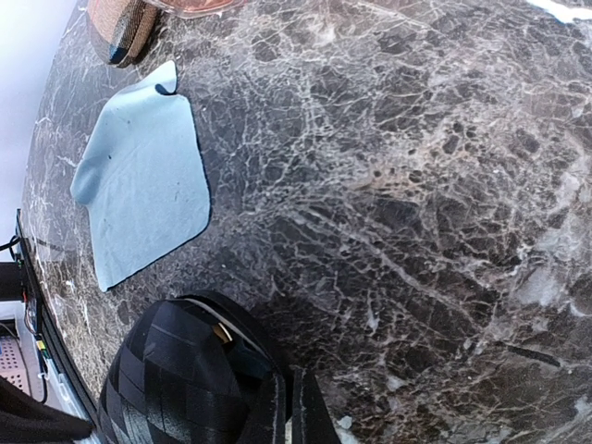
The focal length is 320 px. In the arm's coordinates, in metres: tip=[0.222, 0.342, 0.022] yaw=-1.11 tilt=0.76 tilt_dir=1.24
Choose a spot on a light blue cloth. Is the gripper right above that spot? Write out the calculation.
Light blue cloth: at (141, 184)
Where the gripper would land: (288, 383)
Offset right in the picture ≈ -0.109 m
Offset up in the picture ≈ 0.079 m
Picture right, in the arm's axes = (cos(yaw), sin(yaw)) = (cos(-1.11), sin(-1.11)) = (0.445, -0.896)
Picture up, in the arm's axes = (-sin(yaw), cos(yaw)) = (0.896, 0.445)
Move = offset right * picture right + offset up * picture up = -0.109 * (0.445, -0.896) + 0.079 * (0.896, 0.445) = (0.022, 0.133) m
New position = tip + move = (0.222, 0.342) + (0.022, 0.133) = (0.244, 0.475) m
Distance to move = sqrt(0.022^2 + 0.133^2) = 0.135 m
Lined up (within 0.02 m)? 0.135 >= 0.02, so no
